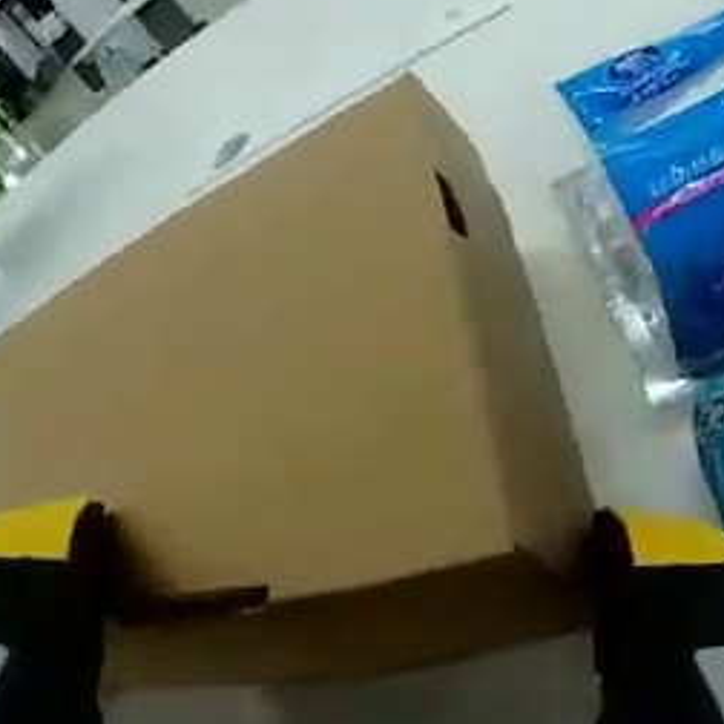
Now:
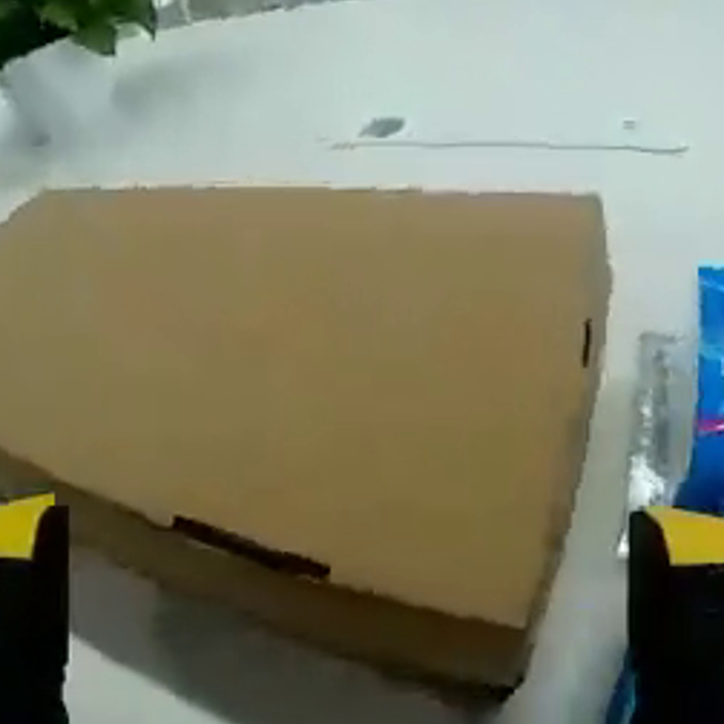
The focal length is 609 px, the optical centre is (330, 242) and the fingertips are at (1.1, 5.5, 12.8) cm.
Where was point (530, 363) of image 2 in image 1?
[406, 256]
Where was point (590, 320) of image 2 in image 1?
[445, 177]
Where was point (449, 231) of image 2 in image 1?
[299, 187]
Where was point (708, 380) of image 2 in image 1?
[622, 176]
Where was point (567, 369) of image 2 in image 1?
[442, 237]
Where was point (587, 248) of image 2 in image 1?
[420, 119]
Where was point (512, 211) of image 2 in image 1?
[344, 132]
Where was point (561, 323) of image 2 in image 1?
[418, 197]
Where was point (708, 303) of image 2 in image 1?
[583, 109]
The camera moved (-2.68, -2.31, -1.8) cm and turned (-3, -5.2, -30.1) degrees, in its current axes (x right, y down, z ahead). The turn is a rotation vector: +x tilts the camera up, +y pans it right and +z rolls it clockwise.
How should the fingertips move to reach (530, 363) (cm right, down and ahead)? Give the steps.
In image 1: (406, 256)
Lens distortion: too large to triangulate
Depth: about 14.2 cm
Right of the camera: about 4.9 cm
Down from the camera: about 3.0 cm
Offset = (right, down, depth) - fingertips = (4.9, 3.0, 14.2) - (1.1, 5.5, 12.8) = (3.8, -2.5, 1.4) cm
If I closed now, would that point be between the fingertips? no
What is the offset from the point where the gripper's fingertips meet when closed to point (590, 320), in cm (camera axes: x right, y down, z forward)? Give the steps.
In image 1: (445, 177)
Lens distortion: significant, but it mostly cancels in the depth
With the camera's turn undone = (445, 177) rotated by (3, 5.2, 30.1) degrees = (528, 227)
Disparity in y = 227 - 320 = -93 px
Pixels from centre = 227 - 242 = -15 px
Depth = (focal length * move down - pixels from centre * move ahead) / disparity = (609 * (-2.31) - (-15) * (-1.8)) / (-93) = (-1406.79 - 27) / (-93) = -1433.79 / (-93) = 15.4 cm
Right of the camera: about 7.1 cm
Down from the camera: about 2.1 cm
Offset = (right, down, depth) - fingertips = (7.1, 2.1, 15.4) - (1.1, 5.5, 12.8) = (6.0, -3.4, 2.6) cm
If I closed now, would that point be between the fingertips? no
